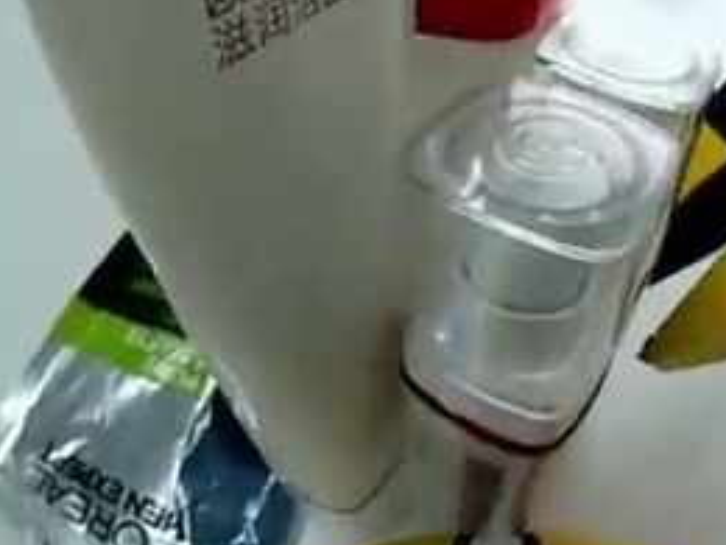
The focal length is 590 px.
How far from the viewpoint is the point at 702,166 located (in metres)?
0.115

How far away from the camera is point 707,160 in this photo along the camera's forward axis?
114mm

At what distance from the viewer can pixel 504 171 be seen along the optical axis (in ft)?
0.201

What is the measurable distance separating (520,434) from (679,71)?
0.057m

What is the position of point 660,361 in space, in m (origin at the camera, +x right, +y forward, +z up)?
(0.064, 0.117, -0.020)

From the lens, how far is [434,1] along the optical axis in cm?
8.2

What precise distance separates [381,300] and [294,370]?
0.016 metres

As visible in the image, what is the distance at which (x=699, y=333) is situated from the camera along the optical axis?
0.346 feet

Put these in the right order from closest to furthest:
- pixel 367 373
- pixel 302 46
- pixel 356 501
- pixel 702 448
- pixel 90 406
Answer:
pixel 302 46
pixel 367 373
pixel 356 501
pixel 702 448
pixel 90 406

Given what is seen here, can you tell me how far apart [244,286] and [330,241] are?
12mm

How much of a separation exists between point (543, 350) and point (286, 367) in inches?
1.39

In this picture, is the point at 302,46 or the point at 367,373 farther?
the point at 367,373

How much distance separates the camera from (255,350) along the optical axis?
7.7 centimetres

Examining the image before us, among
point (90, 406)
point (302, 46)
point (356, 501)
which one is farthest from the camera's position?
point (90, 406)

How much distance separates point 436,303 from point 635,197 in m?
0.028

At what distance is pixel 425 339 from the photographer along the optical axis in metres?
0.078

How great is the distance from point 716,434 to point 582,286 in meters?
0.139

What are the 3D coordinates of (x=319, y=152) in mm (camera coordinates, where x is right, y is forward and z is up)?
(-5, 64, 13)

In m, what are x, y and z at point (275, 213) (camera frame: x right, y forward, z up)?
(-0.010, 0.064, 0.006)

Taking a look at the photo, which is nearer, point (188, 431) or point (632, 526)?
point (632, 526)

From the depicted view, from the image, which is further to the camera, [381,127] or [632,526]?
[632,526]

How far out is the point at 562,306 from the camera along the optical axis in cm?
6.2

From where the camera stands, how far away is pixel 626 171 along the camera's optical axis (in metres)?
0.059
